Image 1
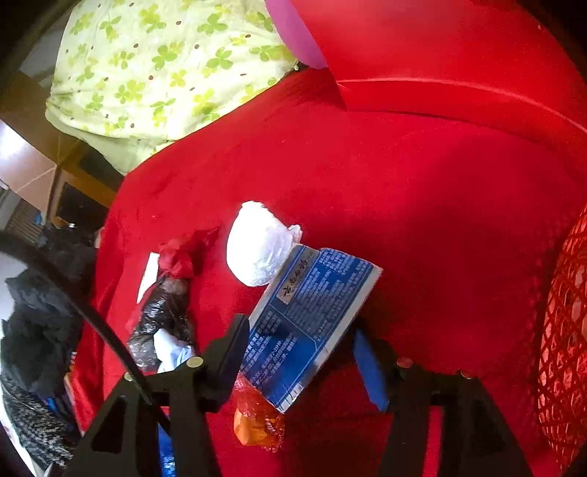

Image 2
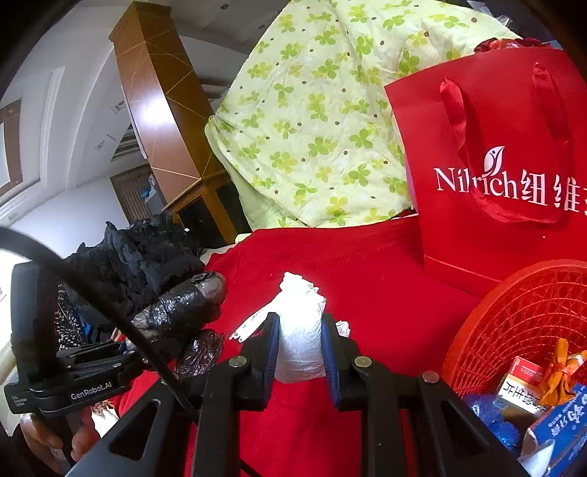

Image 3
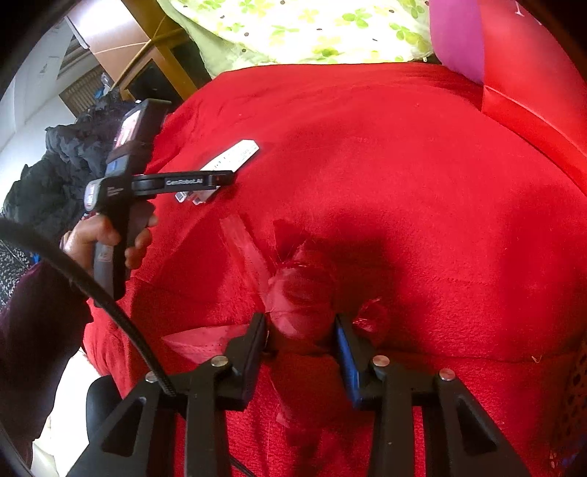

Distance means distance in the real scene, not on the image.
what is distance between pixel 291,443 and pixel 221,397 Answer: 3 in
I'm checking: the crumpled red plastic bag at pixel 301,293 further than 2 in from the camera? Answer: yes
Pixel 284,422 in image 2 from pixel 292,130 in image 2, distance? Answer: 42 in
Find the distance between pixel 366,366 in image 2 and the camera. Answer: 3 in
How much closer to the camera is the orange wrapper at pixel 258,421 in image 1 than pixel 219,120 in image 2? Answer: 37 in
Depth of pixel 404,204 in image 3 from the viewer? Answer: 6 in
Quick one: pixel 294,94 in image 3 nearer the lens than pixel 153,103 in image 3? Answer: no
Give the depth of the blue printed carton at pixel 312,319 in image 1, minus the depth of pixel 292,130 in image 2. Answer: -33 in
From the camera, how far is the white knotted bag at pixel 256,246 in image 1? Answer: 5 in
